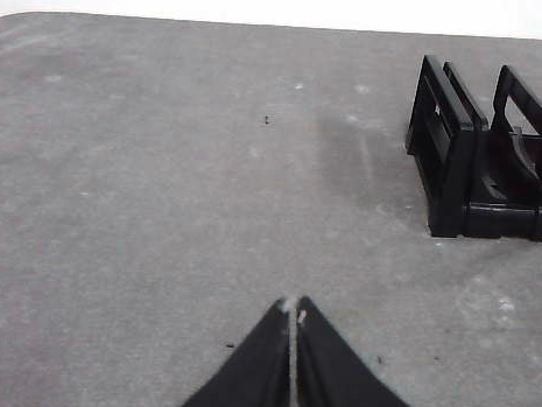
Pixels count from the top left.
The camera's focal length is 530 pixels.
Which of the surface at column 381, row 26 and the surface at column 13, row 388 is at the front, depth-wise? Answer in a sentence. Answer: That would be the surface at column 13, row 388.
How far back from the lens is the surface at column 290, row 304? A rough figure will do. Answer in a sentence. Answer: That's 28 cm.
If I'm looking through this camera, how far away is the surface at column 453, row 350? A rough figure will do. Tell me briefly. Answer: Somewhere near 26 cm.
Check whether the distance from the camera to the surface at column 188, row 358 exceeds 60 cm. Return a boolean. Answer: False
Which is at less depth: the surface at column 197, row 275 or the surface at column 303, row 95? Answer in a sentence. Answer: The surface at column 197, row 275 is nearer.
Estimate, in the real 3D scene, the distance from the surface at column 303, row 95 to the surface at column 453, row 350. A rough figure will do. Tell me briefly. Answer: About 32 cm apart.
